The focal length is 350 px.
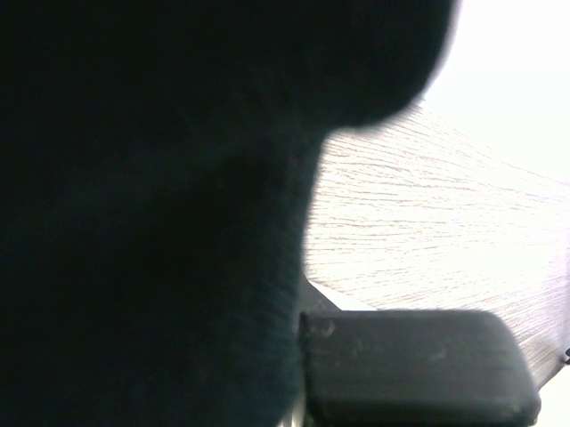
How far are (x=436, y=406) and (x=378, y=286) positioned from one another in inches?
7.47

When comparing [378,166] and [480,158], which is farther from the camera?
[480,158]

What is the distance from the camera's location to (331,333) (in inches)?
1.32

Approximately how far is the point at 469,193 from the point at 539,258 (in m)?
0.18

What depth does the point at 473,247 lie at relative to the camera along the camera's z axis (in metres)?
0.29

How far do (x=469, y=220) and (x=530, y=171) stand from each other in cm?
16.5

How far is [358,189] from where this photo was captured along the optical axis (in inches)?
7.98

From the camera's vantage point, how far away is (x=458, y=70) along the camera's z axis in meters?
0.26

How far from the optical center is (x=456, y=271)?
0.27 m

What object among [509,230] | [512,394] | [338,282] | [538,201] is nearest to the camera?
[512,394]

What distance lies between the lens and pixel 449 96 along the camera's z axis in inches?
10.67

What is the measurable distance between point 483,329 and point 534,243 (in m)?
0.44

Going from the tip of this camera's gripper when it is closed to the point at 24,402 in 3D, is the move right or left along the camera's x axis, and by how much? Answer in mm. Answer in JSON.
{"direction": "left", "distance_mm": 18}

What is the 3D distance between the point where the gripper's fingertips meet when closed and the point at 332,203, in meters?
0.06

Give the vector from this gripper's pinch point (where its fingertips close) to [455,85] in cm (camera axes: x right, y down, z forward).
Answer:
(13.6, -12.0, 12.2)

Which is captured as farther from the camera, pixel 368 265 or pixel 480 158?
pixel 480 158

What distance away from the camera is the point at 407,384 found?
0.03 meters

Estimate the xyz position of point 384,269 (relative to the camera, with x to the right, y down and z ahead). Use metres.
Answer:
(0.061, 0.033, 0.215)

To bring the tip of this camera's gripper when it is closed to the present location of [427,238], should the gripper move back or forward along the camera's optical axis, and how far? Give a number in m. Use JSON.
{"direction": "forward", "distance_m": 0.098}

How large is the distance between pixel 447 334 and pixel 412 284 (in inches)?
8.49

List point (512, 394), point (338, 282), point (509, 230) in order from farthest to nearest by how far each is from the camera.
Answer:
1. point (509, 230)
2. point (338, 282)
3. point (512, 394)

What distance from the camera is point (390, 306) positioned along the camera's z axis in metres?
0.22

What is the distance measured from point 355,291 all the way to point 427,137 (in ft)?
0.42

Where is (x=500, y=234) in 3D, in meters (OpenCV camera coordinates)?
(0.204, 0.018, 0.329)

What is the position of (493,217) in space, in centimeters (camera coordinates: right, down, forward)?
(19.3, 0.2, 32.1)

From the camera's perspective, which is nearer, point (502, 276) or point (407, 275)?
point (407, 275)

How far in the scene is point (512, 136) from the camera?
1.145 ft
